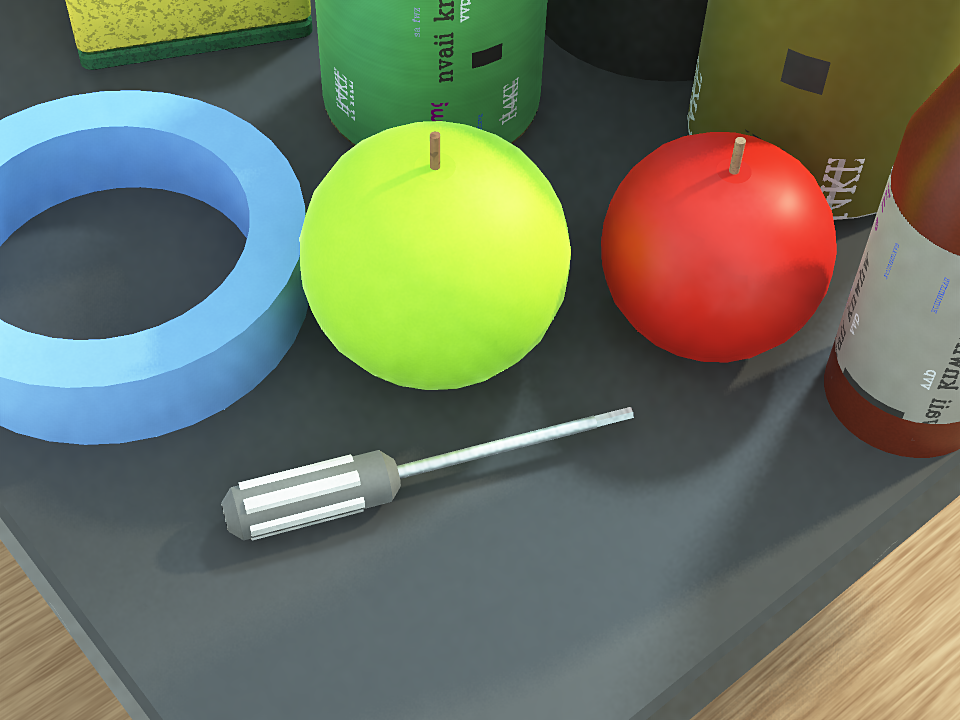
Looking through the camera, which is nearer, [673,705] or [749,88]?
[673,705]

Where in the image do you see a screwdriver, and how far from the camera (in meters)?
(359, 482), 0.358 meters

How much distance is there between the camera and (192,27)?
461mm

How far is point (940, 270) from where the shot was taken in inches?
13.00

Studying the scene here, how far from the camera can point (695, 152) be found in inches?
14.62

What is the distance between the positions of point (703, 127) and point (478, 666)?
175mm

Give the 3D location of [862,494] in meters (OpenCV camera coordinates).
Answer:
(0.096, 0.034, 0.374)

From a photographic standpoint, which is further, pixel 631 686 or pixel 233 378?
pixel 233 378

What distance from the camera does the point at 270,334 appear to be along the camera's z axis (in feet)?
1.26

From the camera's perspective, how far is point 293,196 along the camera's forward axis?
40.0 centimetres

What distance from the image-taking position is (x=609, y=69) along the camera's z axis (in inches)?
18.45

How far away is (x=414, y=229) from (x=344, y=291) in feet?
0.08

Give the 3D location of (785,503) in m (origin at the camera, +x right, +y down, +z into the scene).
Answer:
(0.076, 0.036, 0.372)

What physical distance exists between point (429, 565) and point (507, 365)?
53mm

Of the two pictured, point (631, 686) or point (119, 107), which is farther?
point (119, 107)

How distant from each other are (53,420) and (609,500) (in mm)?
139

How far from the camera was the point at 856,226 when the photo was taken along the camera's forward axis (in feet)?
1.41

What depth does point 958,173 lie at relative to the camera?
12.33 inches
